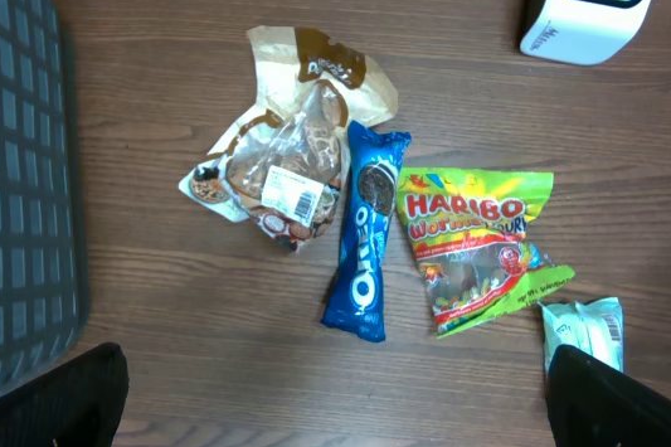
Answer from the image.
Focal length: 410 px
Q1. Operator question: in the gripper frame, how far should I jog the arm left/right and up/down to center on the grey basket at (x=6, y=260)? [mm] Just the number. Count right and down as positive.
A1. (-211, 66)

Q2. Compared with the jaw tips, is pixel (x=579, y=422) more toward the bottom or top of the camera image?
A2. bottom

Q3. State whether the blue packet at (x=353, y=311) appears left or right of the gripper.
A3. right

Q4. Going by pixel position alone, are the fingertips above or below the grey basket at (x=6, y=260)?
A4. below

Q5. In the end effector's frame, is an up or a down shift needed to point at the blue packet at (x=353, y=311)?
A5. down

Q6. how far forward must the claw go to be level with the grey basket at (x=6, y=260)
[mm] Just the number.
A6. 155

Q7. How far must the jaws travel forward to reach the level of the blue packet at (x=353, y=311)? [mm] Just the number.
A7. 216

